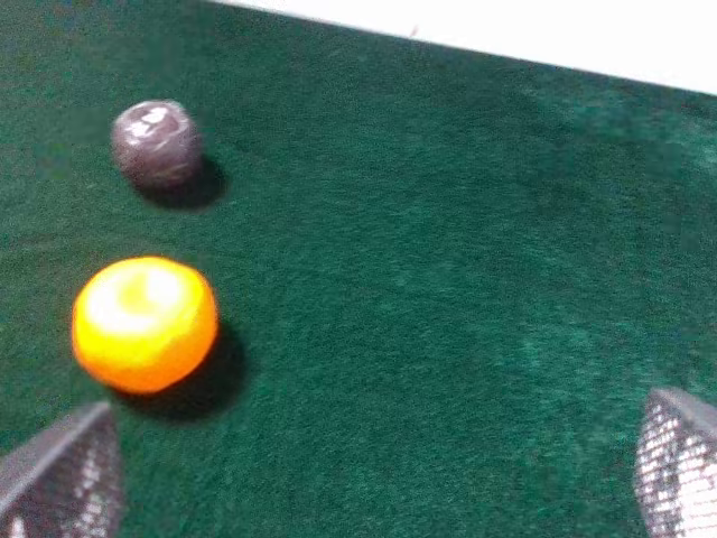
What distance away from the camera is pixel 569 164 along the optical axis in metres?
0.55

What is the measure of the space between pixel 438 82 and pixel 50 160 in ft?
1.05

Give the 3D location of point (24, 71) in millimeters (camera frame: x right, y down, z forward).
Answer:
(-272, -161, 557)

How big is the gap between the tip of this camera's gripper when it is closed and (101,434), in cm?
4.8

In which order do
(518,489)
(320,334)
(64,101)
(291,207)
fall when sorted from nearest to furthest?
(518,489) < (320,334) < (291,207) < (64,101)

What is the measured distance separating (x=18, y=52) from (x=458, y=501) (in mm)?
495

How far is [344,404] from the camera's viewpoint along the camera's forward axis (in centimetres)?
40.8

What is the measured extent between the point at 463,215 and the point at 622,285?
0.12 meters

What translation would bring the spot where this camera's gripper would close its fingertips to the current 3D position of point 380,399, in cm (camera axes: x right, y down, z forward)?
(0.9, 4.8, 29.3)

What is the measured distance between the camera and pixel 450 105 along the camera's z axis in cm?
58.4

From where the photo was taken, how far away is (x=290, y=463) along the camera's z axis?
384 mm

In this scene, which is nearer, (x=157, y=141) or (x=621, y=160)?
(x=157, y=141)

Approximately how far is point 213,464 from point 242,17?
1.381ft

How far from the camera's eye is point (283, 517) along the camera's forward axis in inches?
14.42

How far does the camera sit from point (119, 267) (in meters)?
0.39

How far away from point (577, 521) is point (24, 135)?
462 mm

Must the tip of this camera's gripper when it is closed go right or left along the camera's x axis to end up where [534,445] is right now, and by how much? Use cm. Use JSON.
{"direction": "right", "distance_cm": 10.0}

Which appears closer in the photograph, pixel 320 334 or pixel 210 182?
pixel 320 334

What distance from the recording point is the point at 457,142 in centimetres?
55.7

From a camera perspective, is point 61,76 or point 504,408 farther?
point 61,76

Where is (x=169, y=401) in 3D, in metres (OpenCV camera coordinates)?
(-0.111, 0.077, 0.399)

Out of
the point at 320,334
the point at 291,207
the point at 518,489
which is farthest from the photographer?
the point at 291,207

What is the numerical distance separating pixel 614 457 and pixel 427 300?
0.15 meters

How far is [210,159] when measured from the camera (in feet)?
1.70

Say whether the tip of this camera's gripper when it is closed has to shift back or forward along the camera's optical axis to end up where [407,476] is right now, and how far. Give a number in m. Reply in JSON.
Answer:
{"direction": "forward", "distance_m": 0.266}

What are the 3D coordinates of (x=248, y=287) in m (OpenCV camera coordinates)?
(-0.075, 0.011, 0.452)

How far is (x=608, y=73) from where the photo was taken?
24.76 inches
